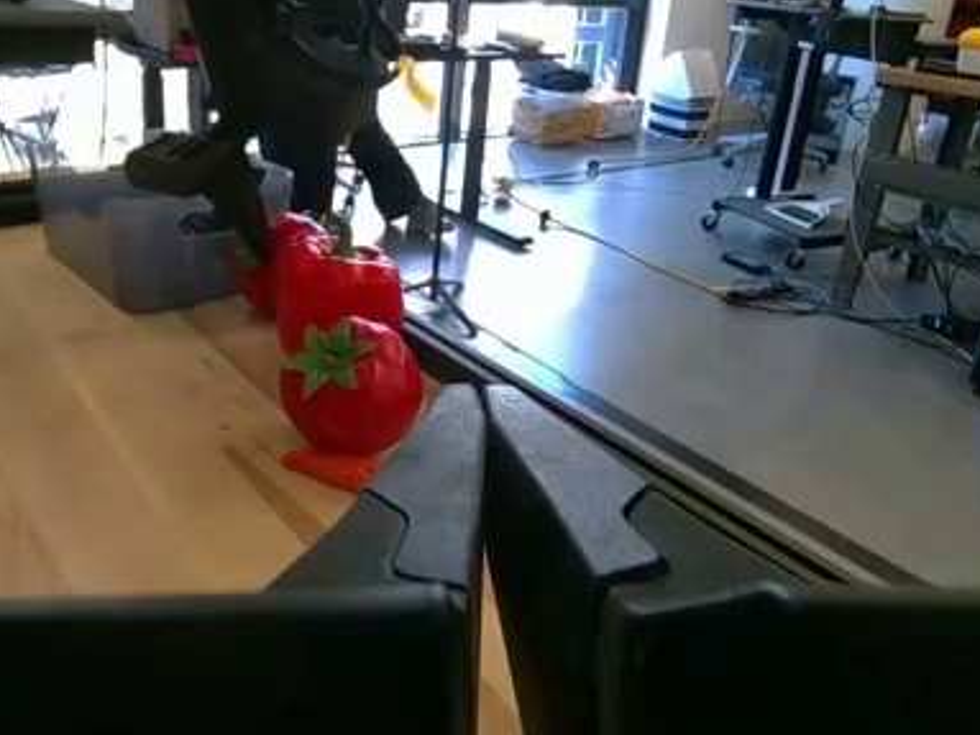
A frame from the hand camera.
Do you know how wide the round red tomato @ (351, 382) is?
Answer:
6.9cm
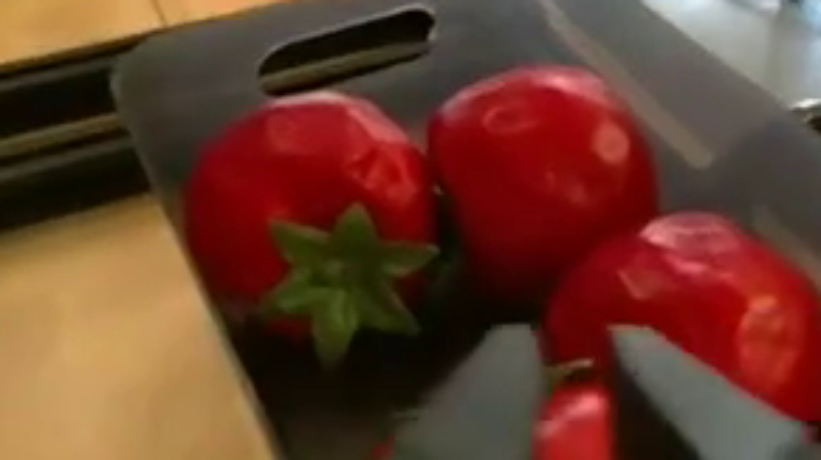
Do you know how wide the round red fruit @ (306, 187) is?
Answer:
6.3cm
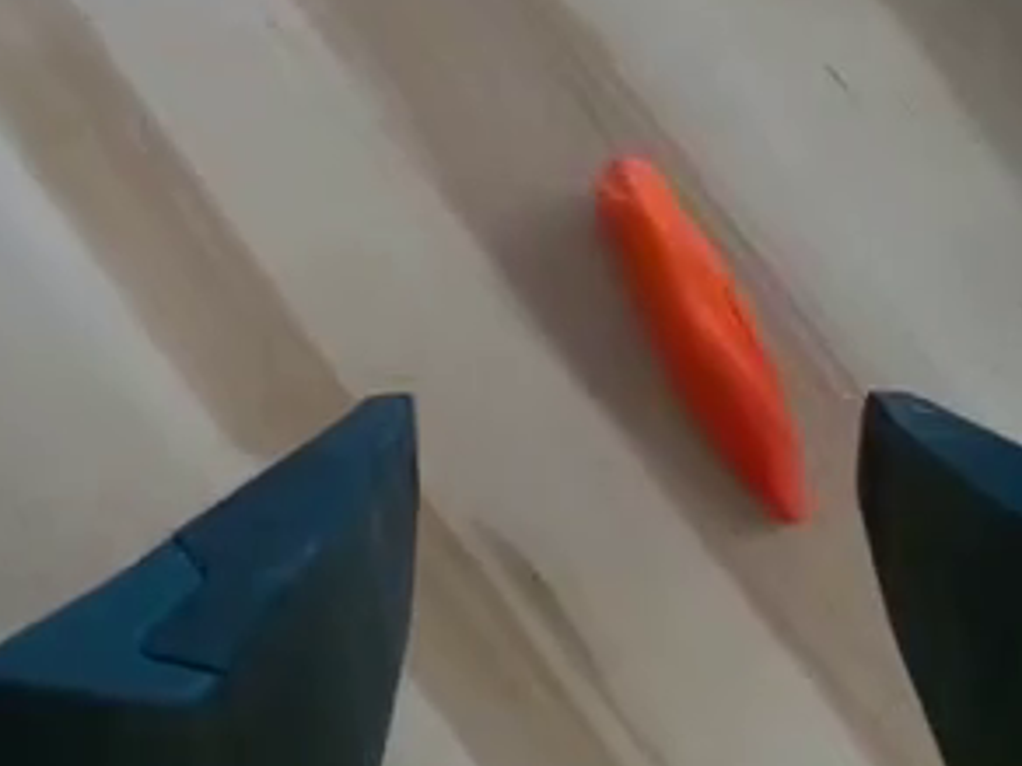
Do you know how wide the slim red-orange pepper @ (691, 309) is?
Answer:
1.4cm
